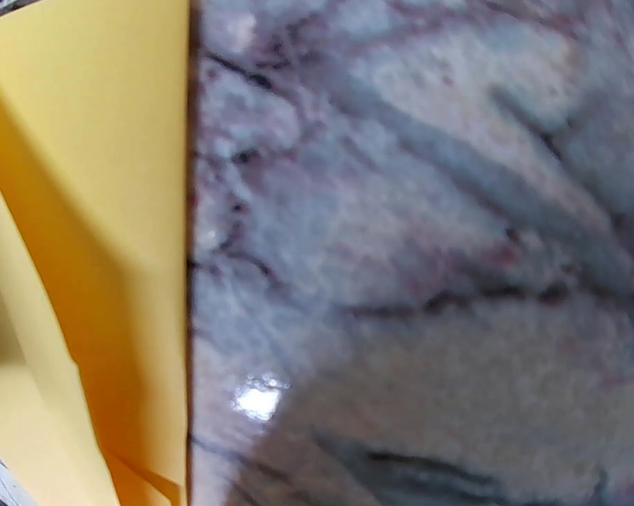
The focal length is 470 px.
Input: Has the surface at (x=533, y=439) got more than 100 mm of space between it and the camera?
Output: No.
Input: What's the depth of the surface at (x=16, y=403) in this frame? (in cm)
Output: 10.6
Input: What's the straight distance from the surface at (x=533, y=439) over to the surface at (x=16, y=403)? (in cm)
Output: 12.8
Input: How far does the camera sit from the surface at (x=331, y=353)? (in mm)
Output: 69
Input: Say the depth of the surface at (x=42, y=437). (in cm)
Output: 10.7
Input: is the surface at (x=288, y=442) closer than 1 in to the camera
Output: No.
